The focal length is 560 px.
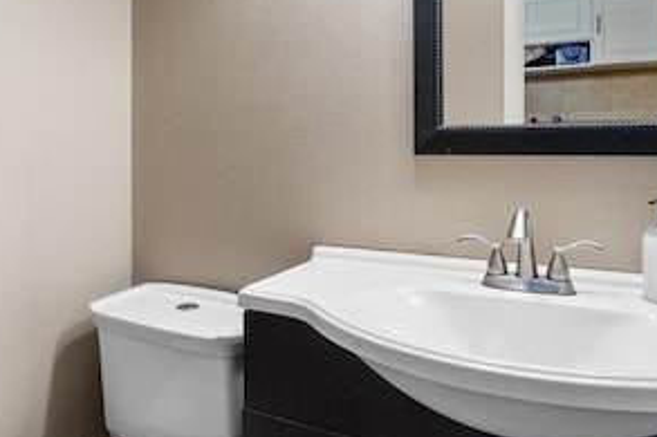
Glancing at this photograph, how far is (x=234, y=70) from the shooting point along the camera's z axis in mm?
1463

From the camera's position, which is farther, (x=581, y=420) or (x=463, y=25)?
(x=463, y=25)

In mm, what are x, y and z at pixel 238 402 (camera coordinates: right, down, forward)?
(-201, 390, 1258)

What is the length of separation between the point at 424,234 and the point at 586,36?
517mm

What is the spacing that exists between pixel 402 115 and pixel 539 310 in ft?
1.65

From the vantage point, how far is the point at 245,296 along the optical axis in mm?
1030

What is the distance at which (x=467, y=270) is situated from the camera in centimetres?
122

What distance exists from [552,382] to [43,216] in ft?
4.06

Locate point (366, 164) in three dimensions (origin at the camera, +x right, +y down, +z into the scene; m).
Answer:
(0.08, -0.13, 1.33)

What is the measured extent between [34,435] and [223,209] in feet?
2.44

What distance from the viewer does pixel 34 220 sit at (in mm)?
1388

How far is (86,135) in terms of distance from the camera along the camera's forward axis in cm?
151

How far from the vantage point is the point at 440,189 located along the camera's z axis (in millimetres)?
1258

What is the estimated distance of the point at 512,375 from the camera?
736mm

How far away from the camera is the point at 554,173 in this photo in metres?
1.16

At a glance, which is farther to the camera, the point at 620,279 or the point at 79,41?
the point at 79,41

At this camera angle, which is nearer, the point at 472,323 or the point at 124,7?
the point at 472,323

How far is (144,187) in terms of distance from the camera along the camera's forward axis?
5.42 ft

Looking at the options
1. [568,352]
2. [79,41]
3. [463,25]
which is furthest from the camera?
[79,41]

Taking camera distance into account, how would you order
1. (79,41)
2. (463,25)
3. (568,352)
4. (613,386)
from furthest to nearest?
(79,41) → (463,25) → (568,352) → (613,386)

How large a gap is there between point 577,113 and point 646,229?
0.25 metres

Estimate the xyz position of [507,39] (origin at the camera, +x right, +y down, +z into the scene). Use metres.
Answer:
(0.37, -0.38, 1.17)

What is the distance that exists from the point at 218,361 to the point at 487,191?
679 millimetres
